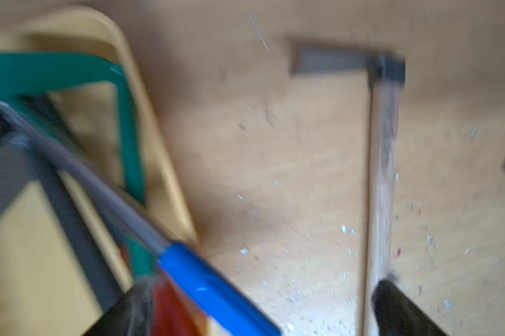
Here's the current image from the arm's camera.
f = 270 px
Q: Is the closest approach of the TCP's axis to the storage box at [156, 133] within 50 mm? Write 1 for yes and 0 for no.
A: 0
Q: How should I move, left or right, to get my gripper in line with the pale wooden handle at [381, 171]? Answer in a sentence.
A: I'm going with right.
Q: Forward gap along the tool axis between gripper tips and the storage box at [156, 133], in mm? Tell me briefly.
A: About 164 mm, forward only.
Q: Would a 100 mm advance of the TCP along its approach vector fall short of the pale wooden handle at [381, 171]? Write 1 for yes and 0 for no.
A: 1
